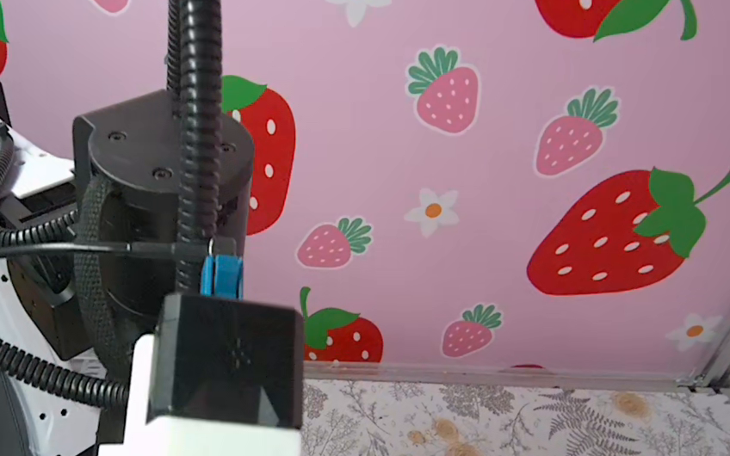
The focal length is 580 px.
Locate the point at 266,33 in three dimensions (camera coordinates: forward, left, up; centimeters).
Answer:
(62.7, 10.8, 18.8)

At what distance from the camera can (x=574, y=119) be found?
727mm

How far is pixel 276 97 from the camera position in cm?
66.1

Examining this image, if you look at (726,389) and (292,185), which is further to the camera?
(726,389)

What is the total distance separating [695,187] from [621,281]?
127mm

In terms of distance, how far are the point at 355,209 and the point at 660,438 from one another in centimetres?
44.3

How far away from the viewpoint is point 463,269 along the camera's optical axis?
2.654ft

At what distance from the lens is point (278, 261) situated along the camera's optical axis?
2.503 feet

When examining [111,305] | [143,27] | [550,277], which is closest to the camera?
[111,305]

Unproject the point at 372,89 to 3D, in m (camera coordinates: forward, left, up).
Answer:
(0.672, 0.001, 0.137)

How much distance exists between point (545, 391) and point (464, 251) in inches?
8.13

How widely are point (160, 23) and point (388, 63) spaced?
243 millimetres

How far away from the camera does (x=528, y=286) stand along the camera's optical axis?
83.4cm

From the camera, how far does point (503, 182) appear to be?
75.3cm

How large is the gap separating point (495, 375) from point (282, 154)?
0.43 meters

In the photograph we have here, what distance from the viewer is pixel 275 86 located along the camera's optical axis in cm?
65.3

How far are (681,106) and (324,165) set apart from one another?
1.208 feet

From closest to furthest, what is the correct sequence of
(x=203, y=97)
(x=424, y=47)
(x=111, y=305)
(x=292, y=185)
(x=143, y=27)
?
(x=203, y=97) < (x=111, y=305) < (x=143, y=27) < (x=424, y=47) < (x=292, y=185)

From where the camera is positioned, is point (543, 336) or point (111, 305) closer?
point (111, 305)

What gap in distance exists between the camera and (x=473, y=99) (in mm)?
696

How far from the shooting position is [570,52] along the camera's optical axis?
68.8 centimetres

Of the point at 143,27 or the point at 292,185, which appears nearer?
the point at 143,27

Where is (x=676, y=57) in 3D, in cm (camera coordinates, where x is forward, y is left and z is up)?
(70.9, -29.1, 15.1)
